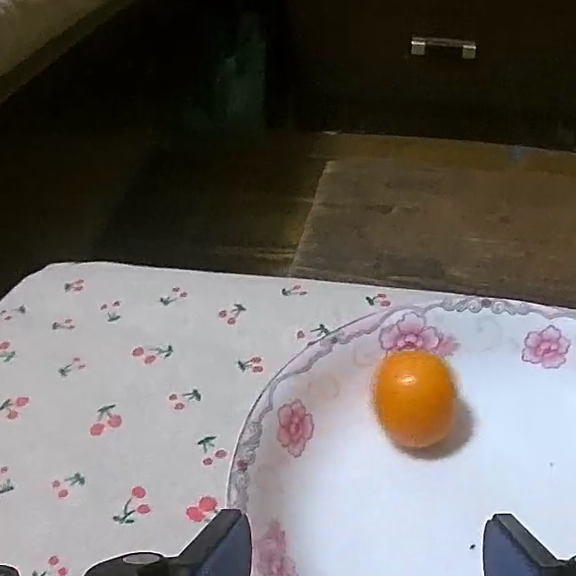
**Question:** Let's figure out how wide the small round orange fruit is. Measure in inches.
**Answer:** About 1.3 inches, judging by the image.

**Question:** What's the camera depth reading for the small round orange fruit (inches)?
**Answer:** Somewhere near 9.4 inches.

